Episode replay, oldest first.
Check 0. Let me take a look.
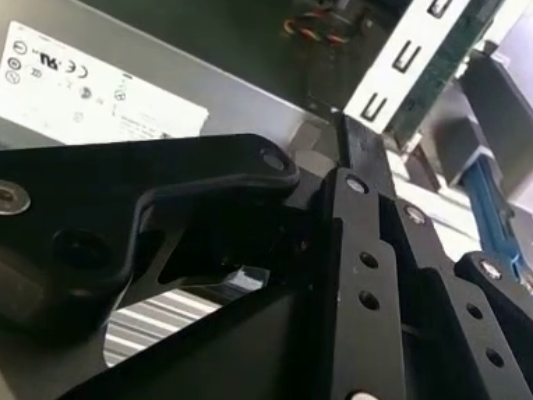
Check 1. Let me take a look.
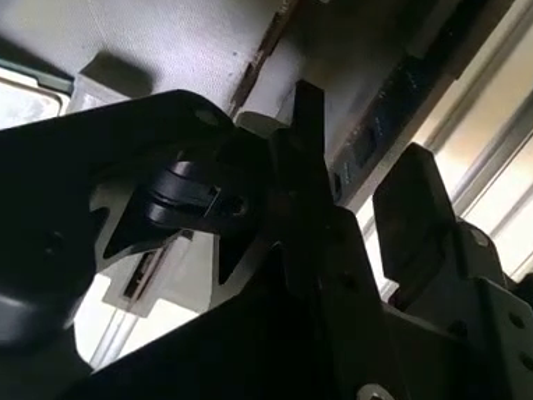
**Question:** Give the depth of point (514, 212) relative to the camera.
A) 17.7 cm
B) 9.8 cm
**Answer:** A

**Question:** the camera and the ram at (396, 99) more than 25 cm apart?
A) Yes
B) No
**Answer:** B

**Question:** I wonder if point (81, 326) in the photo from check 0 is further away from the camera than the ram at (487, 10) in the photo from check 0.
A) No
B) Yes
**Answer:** A

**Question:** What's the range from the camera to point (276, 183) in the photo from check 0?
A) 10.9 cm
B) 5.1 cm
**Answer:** A

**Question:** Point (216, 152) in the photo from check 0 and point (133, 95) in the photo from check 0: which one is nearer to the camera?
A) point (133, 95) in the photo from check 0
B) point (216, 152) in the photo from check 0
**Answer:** B

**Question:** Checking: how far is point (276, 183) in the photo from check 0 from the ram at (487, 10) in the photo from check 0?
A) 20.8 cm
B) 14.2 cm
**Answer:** A

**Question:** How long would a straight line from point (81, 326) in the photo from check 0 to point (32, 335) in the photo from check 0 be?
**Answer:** 0.6 cm

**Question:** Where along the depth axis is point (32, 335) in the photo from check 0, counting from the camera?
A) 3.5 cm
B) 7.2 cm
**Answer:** B

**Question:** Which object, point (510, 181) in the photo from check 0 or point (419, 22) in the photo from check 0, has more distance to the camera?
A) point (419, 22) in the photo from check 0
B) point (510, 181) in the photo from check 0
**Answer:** B

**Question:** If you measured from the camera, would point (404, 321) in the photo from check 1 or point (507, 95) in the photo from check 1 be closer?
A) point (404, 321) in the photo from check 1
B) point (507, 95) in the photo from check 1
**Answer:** A

